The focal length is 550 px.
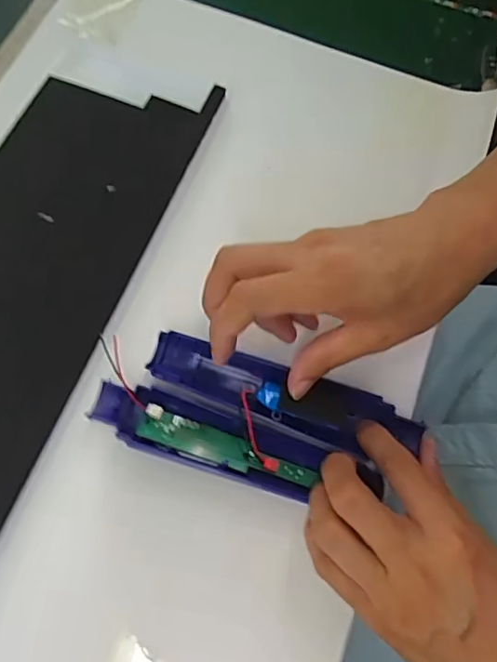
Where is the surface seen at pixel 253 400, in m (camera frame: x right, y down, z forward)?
(0.001, 0.040, 0.342)

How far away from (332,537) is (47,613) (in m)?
0.164

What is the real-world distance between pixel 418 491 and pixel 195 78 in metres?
0.341

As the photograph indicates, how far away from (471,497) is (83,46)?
17.80 inches

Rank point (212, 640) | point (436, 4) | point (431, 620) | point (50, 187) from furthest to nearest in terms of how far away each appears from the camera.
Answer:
1. point (436, 4)
2. point (50, 187)
3. point (212, 640)
4. point (431, 620)

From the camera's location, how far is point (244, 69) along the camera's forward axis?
0.428 m

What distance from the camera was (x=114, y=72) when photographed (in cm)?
41.9

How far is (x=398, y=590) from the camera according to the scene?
28.2 cm

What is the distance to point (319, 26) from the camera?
44.9 centimetres

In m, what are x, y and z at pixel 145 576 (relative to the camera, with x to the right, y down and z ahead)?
(-0.062, 0.141, 0.334)

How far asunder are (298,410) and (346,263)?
10.3 cm

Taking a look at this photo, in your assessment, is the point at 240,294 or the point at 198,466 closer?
the point at 240,294

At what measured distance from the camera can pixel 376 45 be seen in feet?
1.482

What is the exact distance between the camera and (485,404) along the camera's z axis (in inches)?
16.87

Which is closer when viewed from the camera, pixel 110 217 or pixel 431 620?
pixel 431 620

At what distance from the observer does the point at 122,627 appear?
0.319 m

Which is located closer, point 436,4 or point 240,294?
point 240,294

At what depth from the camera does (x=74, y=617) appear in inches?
12.45

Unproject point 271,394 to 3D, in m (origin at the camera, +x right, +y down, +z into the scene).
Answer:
(0.012, 0.036, 0.345)

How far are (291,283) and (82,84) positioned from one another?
0.258 metres

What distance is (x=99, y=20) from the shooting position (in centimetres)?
43.2

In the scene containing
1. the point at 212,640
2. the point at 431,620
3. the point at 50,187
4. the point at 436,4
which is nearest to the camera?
the point at 431,620

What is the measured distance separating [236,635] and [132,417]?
0.435 feet
